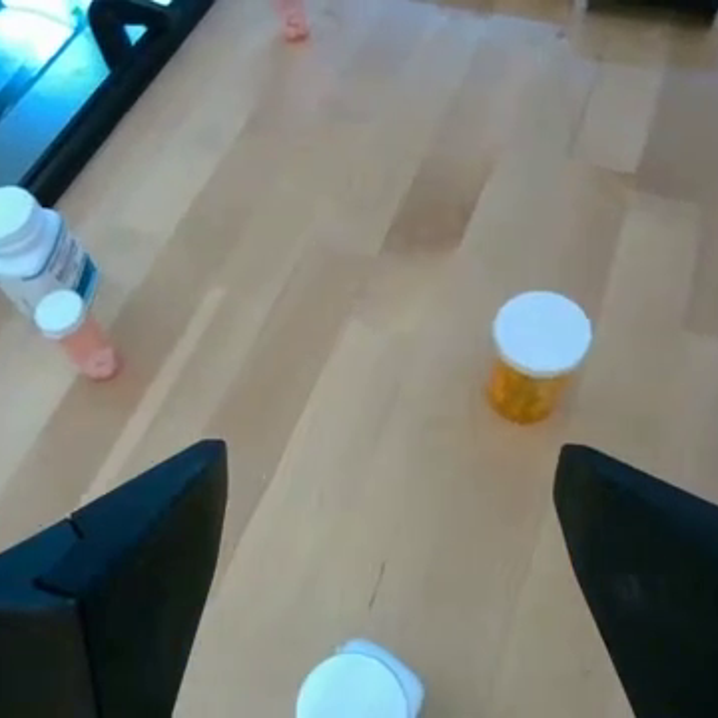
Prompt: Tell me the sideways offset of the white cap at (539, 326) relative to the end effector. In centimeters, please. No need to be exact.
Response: right 9

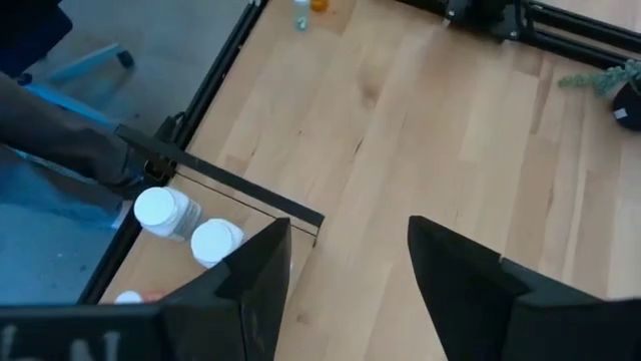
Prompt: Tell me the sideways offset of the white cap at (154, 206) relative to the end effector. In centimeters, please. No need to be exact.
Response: left 17

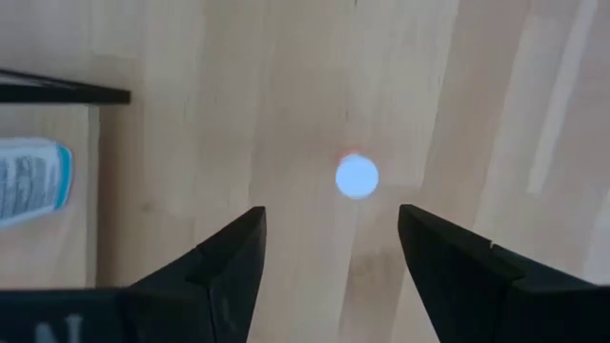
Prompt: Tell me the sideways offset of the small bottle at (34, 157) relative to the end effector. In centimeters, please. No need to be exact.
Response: left 18

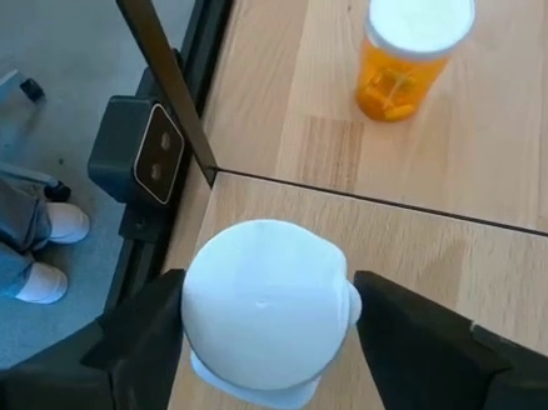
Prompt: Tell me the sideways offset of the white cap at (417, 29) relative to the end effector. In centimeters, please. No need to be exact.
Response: right 7

